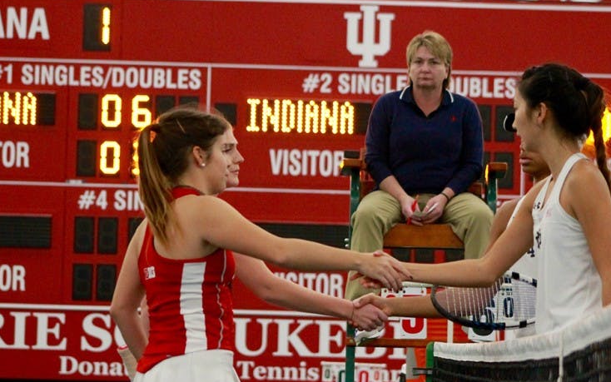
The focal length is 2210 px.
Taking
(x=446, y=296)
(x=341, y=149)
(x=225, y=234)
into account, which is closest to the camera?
(x=225, y=234)

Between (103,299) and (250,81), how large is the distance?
1849 millimetres

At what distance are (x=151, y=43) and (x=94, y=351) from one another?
2.21 metres

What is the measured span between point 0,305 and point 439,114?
14.2 feet

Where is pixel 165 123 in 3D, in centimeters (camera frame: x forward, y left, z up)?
(651, 41, 20)

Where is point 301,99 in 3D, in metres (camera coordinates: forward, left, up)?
(15.50, 0.03, 0.64)

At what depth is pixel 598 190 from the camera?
6233 mm

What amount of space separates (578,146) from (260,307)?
8833 millimetres

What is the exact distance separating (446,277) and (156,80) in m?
8.14

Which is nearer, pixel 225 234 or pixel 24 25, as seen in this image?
pixel 225 234

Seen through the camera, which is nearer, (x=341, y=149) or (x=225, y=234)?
(x=225, y=234)

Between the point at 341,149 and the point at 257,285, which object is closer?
the point at 257,285

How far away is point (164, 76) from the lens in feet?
50.9

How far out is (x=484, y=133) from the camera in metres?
15.4

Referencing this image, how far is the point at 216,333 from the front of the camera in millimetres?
6123

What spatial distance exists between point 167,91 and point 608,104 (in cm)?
724

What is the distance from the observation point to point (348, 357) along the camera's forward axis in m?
11.5

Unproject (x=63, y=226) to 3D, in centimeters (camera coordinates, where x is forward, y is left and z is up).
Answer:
(1549, 170, -25)

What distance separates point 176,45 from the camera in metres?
15.6

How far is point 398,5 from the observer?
15625mm

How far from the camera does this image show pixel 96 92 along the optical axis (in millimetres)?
15534

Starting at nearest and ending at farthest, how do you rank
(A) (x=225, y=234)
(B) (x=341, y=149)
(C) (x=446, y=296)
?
(A) (x=225, y=234), (C) (x=446, y=296), (B) (x=341, y=149)

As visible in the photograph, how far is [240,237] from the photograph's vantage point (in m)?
6.13
